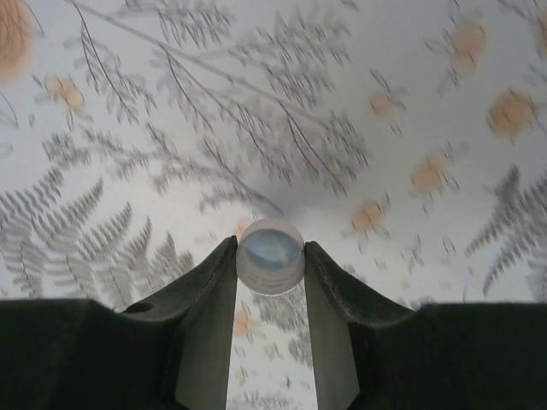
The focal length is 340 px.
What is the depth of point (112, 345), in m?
0.042
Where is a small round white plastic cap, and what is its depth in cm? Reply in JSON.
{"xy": [270, 264], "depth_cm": 13.8}
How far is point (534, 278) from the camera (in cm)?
17.7
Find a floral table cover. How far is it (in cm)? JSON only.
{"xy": [379, 124], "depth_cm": 15.4}
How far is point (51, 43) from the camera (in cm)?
14.8
